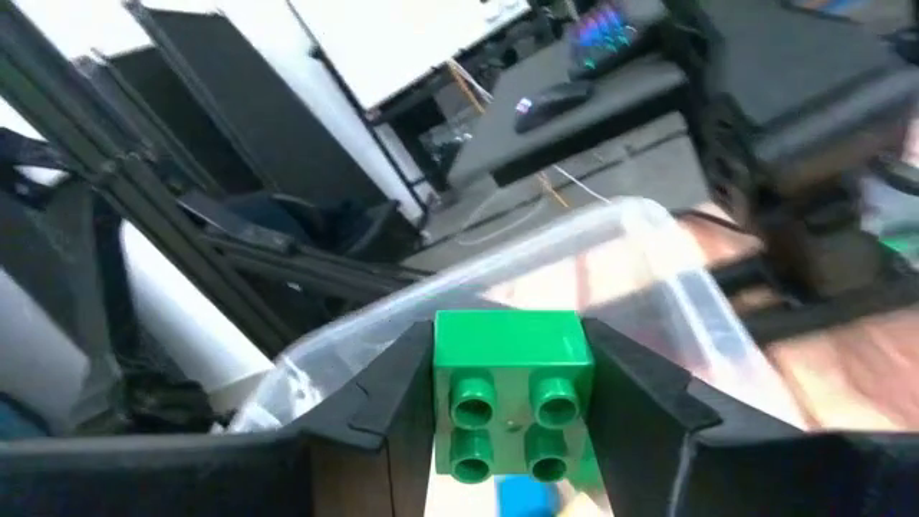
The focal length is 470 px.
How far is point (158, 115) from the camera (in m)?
2.248
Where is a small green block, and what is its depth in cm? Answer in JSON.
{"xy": [513, 391], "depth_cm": 9.2}
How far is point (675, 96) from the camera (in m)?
0.614
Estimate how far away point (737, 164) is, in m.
0.240
